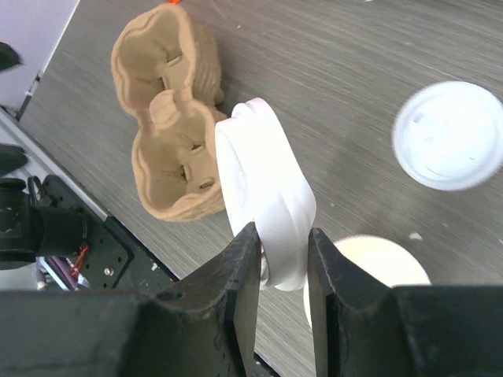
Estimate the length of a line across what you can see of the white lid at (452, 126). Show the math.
True size ≈ 9.3 cm
Opposite edges: (452, 82), (452, 190)
Size in the image = 190 - 82 = 108 px
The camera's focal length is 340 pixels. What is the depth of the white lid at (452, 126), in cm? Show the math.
Distance from the camera = focal length · true size / size in the image = 340 · 9.3 / 108 = 29.3 cm
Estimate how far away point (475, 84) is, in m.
0.30
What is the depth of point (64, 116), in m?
0.50
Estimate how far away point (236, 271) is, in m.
0.09
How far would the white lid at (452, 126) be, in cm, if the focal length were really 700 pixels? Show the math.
Distance from the camera = focal length · true size / size in the image = 700 · 9.3 / 108 = 60.3 cm
